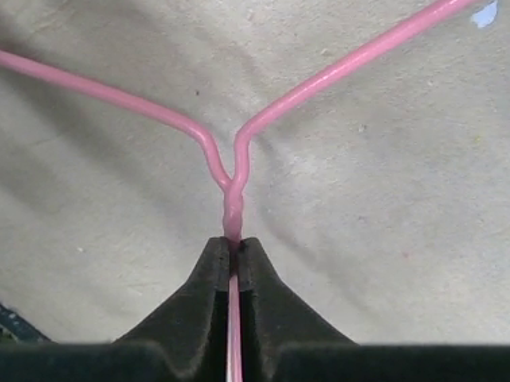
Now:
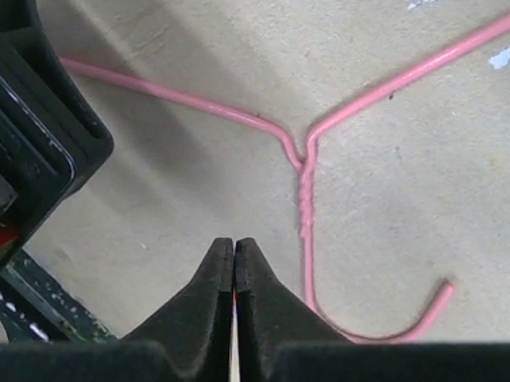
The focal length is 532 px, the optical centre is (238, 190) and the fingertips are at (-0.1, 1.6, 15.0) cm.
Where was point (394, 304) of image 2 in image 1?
[366, 300]
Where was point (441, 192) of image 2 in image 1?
[416, 175]
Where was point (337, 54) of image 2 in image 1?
[288, 16]
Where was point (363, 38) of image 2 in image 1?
out of view
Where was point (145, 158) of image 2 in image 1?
[62, 152]
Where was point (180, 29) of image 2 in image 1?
out of view
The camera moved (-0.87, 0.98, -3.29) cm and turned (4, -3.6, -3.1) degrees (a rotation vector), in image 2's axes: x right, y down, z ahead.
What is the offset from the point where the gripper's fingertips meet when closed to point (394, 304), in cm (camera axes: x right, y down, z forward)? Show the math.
In image 1: (366, 300)
Lens distortion: small
Corrected for the turn = (366, 300) rotated by (-4, 3.6, 3.1) degrees = (397, 350)
Parallax in y = 350 − 304 = 46 px
Pixels from centre = 350 − 190 = 160 px
Depth = (focal length × move down − pixels from centre × move ahead) ÷ parallax = (532 × 0.98 − 160 × (-3.29)) ÷ 46 = (521.36 − (-526.4)) ÷ 46 = 1047.76 ÷ 46 = 22.8 cm
Right of the camera = (x − centre x) × depth ÷ focal length = (394 − 238) × 22.8 ÷ 532 = 6.7 cm
Down from the camera = (y − centre y) × depth ÷ focal length = (304 − 190) × 22.8 ÷ 532 = 4.9 cm
Offset = (right, down, depth) − fingertips = (6.7, 4.9, 22.8) − (-0.1, 1.6, 15.0) = (6.8, 3.3, 7.8) cm
Between the fingers? no
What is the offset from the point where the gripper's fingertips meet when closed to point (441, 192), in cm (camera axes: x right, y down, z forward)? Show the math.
In image 1: (416, 175)
Lens distortion: small
Corrected for the turn = (416, 175) rotated by (-4, 3.6, 3.1) degrees = (454, 223)
Parallax in y = 223 − 192 = 31 px
Pixels from centre = 223 − 190 = 33 px
Depth = (focal length × move down − pixels from centre × move ahead) ÷ parallax = (532 × 0.98 − 33 × (-3.29)) ÷ 31 = (521.36 − (-108.57)) ÷ 31 = 629.93 ÷ 31 = 20.3 cm
Right of the camera = (x − centre x) × depth ÷ focal length = (441 − 238) × 20.3 ÷ 532 = 7.7 cm
Down from the camera = (y − centre y) × depth ÷ focal length = (192 − 190) × 20.3 ÷ 532 = 0.1 cm
Offset = (right, down, depth) − fingertips = (7.7, 0.1, 20.3) − (-0.1, 1.6, 15.0) = (7.8, -1.5, 5.3) cm
Between the fingers? no
